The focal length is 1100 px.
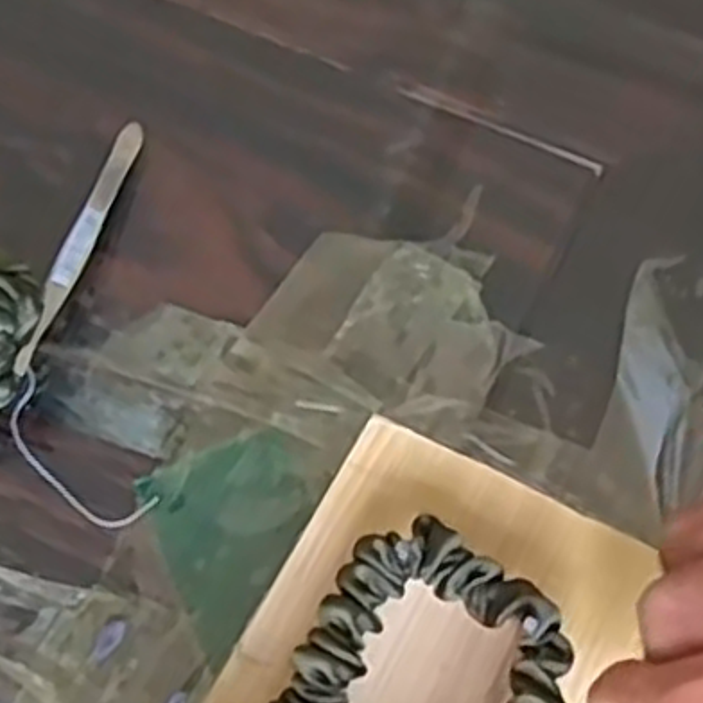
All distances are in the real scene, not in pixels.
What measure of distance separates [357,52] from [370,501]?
0.15 m

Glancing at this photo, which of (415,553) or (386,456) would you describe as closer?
(415,553)

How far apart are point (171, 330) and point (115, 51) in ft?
0.33

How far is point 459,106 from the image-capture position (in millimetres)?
333

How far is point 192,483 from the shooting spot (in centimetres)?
27.2

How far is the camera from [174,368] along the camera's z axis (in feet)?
0.93

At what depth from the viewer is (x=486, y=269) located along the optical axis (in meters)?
0.30

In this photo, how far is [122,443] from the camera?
0.28 meters

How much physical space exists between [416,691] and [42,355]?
131mm

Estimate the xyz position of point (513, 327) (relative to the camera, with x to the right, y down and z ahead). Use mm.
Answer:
(44, -6, 295)

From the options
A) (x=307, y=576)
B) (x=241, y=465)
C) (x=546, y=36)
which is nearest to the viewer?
(x=307, y=576)

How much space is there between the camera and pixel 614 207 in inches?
12.59

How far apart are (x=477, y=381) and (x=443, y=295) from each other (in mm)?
27

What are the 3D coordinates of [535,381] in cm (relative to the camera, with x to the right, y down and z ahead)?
(4.9, 0.8, 29.0)

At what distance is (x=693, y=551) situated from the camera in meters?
0.20

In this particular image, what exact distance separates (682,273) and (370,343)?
90mm

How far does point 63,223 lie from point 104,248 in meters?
0.02

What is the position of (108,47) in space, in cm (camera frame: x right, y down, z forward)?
(-7.4, -9.3, 33.9)

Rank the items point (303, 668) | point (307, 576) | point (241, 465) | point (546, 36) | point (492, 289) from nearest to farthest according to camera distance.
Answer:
point (303, 668), point (307, 576), point (241, 465), point (492, 289), point (546, 36)

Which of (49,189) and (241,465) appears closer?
(241,465)

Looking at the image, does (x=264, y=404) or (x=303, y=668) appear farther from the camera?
(x=264, y=404)

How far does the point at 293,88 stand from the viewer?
1.104 ft

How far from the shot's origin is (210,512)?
27.0cm
